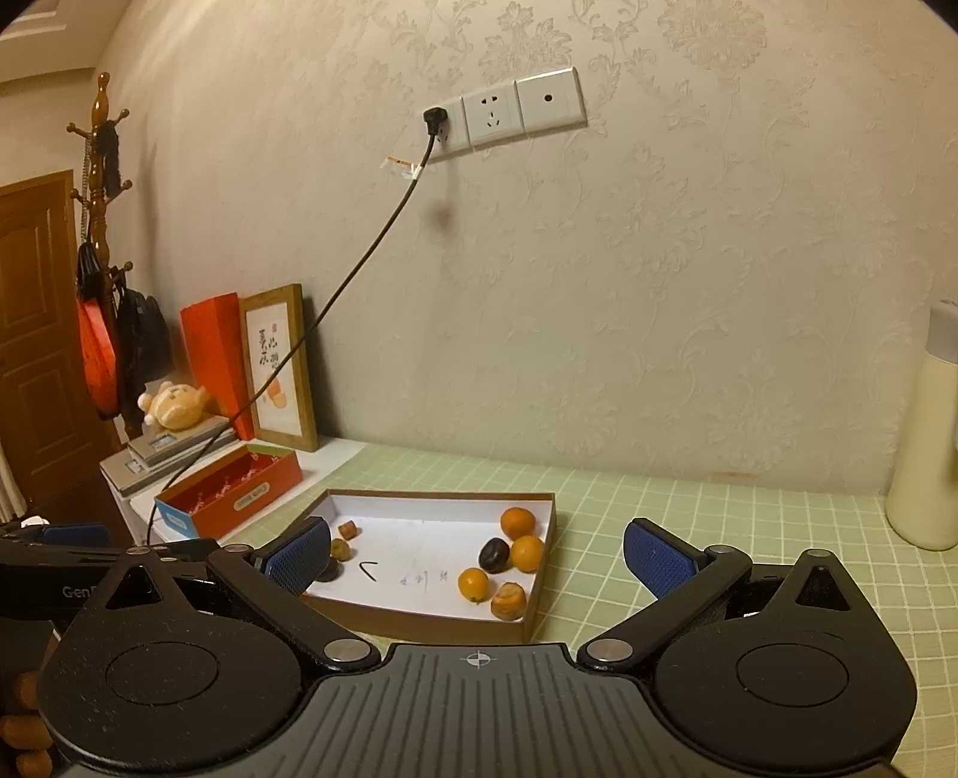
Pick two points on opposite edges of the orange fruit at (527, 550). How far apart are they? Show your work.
Actual size ~ 3.9 cm
Endpoints: (521, 570), (532, 535)
Size in the image = sqrt((532 - 521)**2 + (570 - 535)**2) = 37 px
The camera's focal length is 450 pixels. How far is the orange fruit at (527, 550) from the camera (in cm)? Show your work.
Distance from the camera = focal length * actual size / size in the image = 450 * 3.9 / 37 = 47.4 cm
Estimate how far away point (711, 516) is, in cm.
48.6
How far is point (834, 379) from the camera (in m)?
0.434
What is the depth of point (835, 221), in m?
0.367
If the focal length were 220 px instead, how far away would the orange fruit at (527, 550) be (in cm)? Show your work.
Distance from the camera = focal length * actual size / size in the image = 220 * 3.9 / 37 = 23.2 cm
